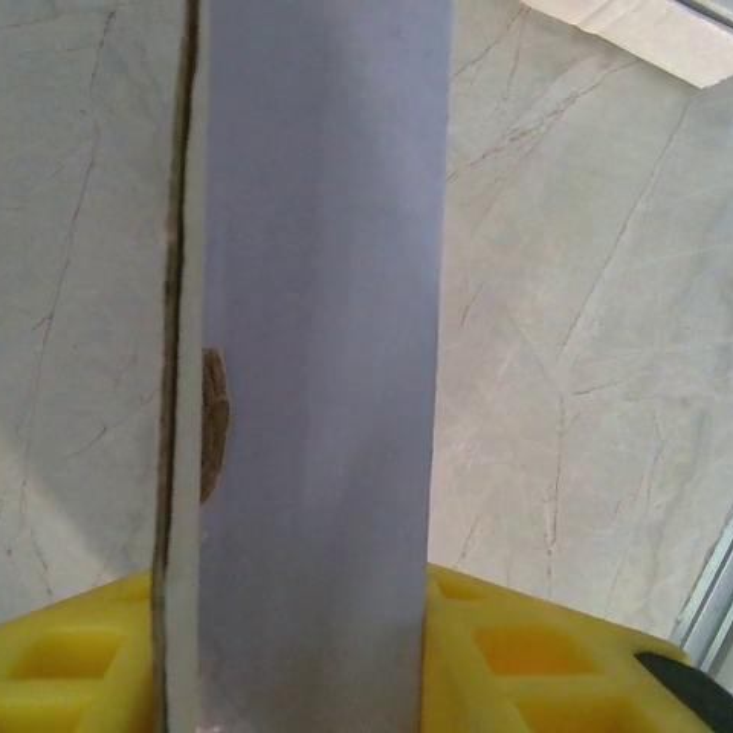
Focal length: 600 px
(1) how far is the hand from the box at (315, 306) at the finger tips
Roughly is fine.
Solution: Around 5 centimetres.
